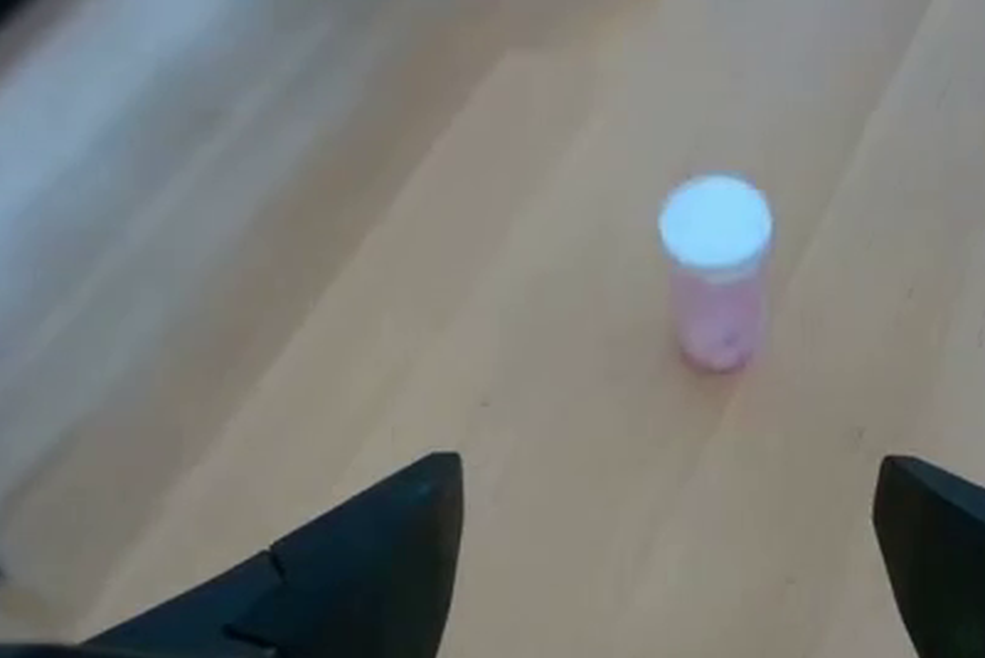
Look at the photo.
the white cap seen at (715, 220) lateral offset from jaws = right by 18 millimeters
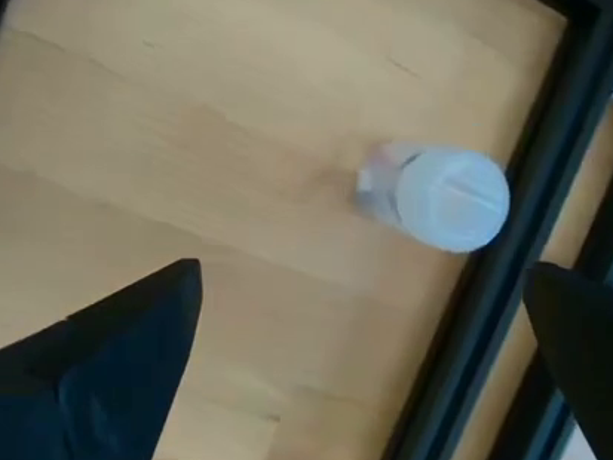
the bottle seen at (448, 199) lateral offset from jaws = right by 29 millimeters
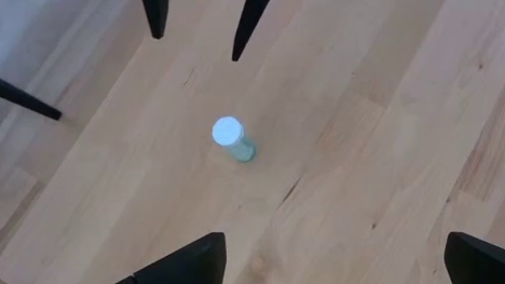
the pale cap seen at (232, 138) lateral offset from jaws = left by 72 millimeters
